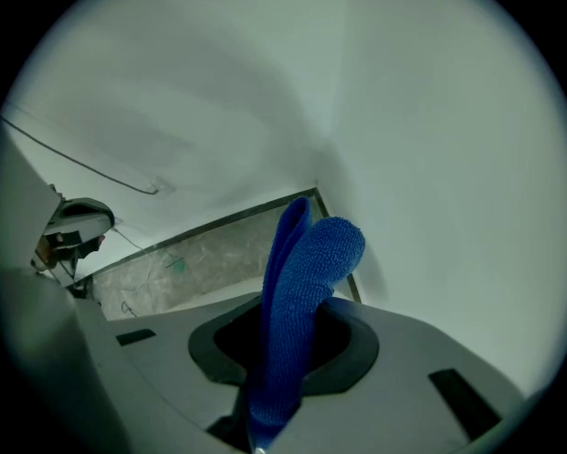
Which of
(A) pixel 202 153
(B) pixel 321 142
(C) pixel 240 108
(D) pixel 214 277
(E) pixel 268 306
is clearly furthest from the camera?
(D) pixel 214 277

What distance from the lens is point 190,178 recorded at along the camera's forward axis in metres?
0.390

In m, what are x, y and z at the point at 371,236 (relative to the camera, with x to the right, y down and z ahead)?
(0.258, 0.027, 0.364)

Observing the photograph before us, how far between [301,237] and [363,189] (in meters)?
0.339

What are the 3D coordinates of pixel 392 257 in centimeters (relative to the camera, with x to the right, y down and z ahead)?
(27.8, 7.8, 29.5)

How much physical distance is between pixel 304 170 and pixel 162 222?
0.695 m

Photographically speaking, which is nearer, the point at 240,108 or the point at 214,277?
the point at 240,108

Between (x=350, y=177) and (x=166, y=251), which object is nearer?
(x=350, y=177)

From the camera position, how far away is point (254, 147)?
380 millimetres

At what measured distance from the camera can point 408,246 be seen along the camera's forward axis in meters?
0.233

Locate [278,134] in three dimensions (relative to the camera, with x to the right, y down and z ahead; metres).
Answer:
(-0.017, -0.271, 0.362)

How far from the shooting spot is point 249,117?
285mm

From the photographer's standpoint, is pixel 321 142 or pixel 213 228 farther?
pixel 213 228

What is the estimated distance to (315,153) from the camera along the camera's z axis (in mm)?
479

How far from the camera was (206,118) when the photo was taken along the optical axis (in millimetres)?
247

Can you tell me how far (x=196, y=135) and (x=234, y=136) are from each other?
9.7 centimetres

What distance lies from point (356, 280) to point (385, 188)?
421 millimetres

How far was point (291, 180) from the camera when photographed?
23.45 inches

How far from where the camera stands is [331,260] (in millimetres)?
81

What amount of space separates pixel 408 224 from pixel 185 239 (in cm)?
99.9

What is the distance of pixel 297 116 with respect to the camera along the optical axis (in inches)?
12.55

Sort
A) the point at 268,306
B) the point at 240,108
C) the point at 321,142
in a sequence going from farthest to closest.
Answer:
1. the point at 321,142
2. the point at 240,108
3. the point at 268,306

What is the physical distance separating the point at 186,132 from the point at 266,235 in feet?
1.807
